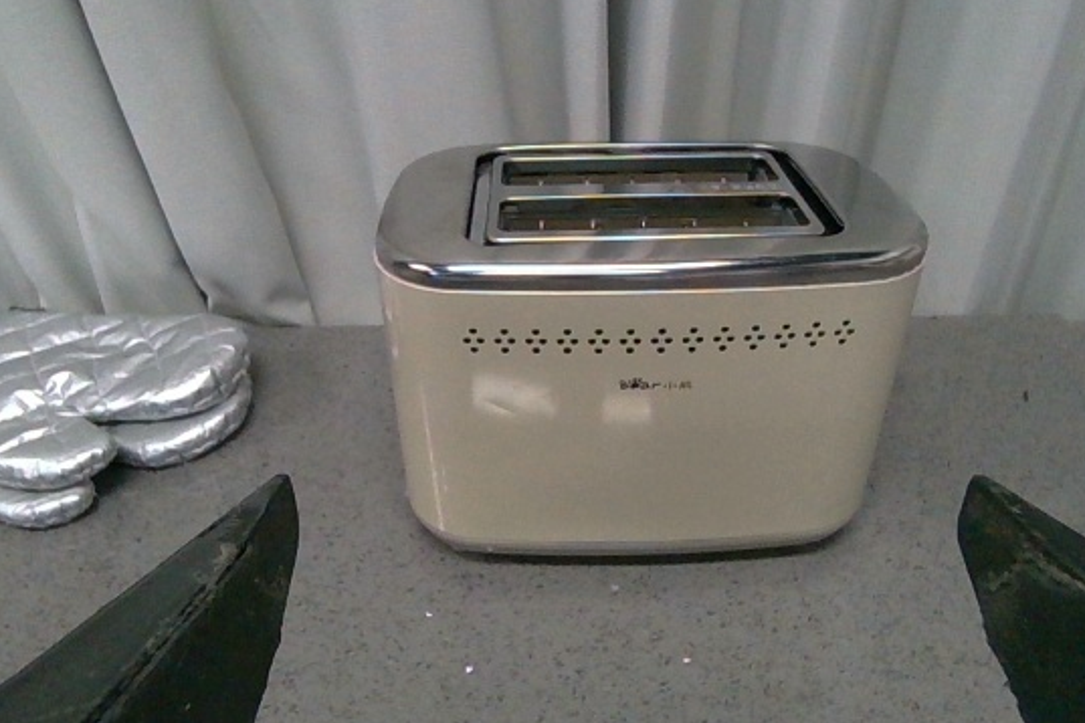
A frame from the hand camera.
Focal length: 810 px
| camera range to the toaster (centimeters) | 34.4 |
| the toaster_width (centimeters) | 23.4 |
